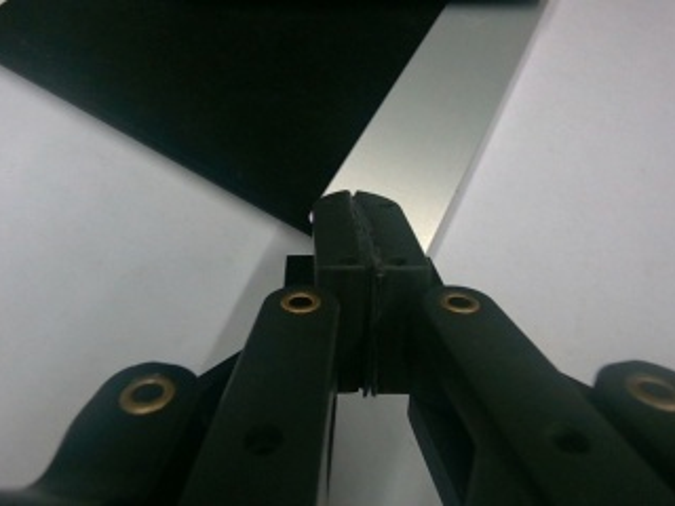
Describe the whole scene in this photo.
A dark gripper with its two jaws closed reaches up from the bottom of the view over a pale, smooth surface. Beyond its tips lie a flat black panel and a silvery strip that runs along the panel's right edge. The gripper's linkage arms have ring-shaped, brass-coloured fittings at their joints.

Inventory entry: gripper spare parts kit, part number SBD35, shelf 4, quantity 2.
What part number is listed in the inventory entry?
The part number listed is SBD35.

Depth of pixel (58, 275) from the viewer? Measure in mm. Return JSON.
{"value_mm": 98}

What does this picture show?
It shows a closed robotic gripper above a light surface, with a flat black piece and a silvery strip near its tips.

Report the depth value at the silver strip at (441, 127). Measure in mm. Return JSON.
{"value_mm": 134}

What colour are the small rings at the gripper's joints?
Brass or gold

